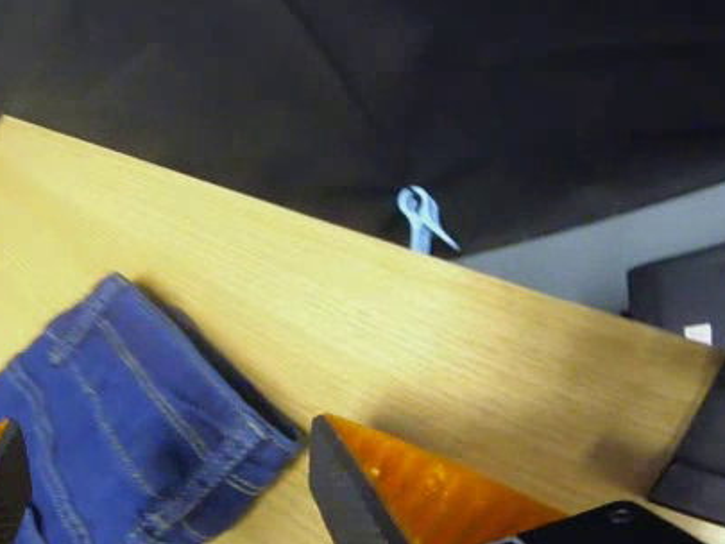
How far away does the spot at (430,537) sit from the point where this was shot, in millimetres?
about 97 mm
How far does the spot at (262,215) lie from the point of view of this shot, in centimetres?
about 27.0 cm
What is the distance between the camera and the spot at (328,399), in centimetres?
about 21.0 cm
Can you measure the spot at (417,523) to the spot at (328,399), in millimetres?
about 111 mm
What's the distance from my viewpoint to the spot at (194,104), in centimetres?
about 60.9 cm
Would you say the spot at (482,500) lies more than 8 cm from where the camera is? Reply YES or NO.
YES
